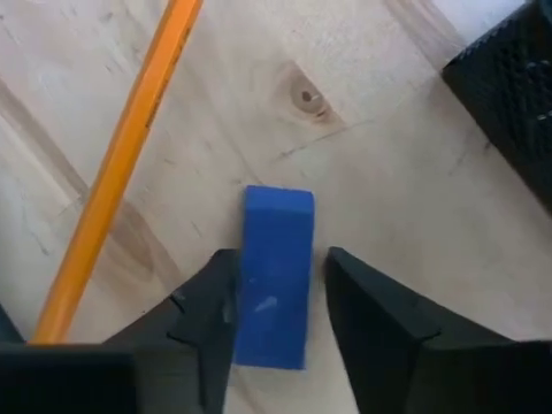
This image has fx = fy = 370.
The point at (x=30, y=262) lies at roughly 10.5 cm from the camera.
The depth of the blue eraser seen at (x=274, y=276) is 10.4 cm.
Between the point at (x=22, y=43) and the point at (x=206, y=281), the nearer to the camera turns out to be the point at (x=206, y=281).
